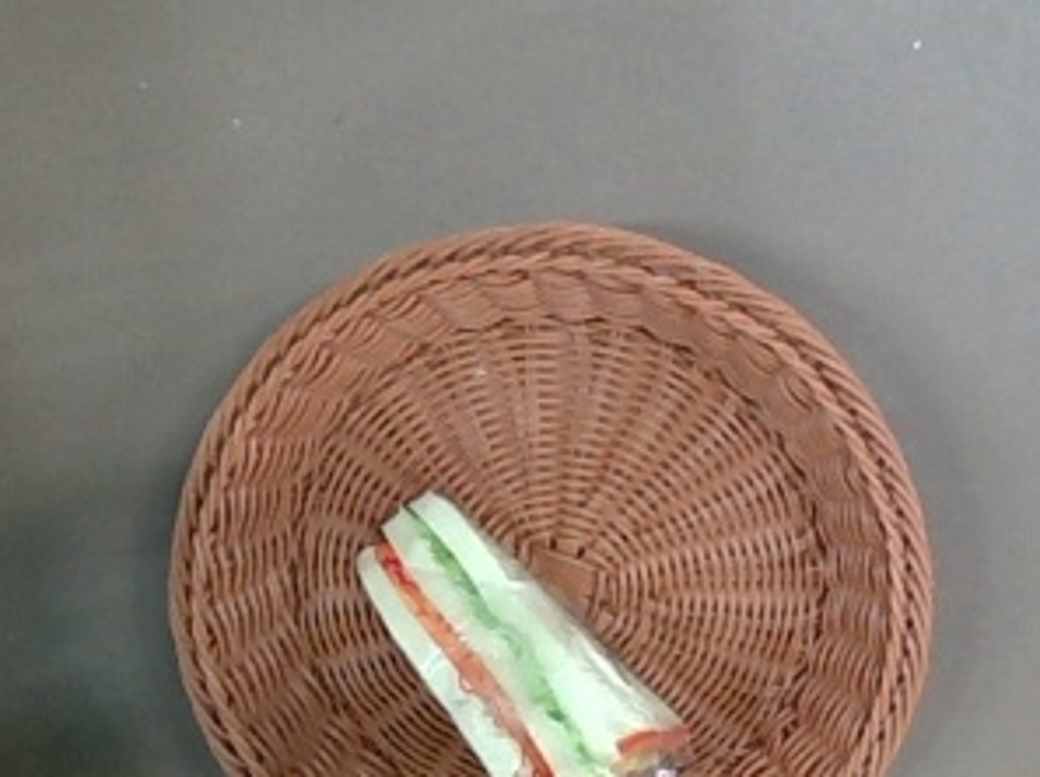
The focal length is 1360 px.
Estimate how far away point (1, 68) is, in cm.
52.7
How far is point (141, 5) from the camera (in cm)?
52.1
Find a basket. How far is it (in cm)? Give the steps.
Location: (635, 414)
Opposite edges: (173, 588), (929, 588)
Size in pixels = 929 − 173 = 756 px
True size ≈ 29.0 cm
Distance from the camera = focal length × true size ÷ size in pixels = 1360 × 29.0 ÷ 756 = 52.2 cm
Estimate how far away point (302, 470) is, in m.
0.550
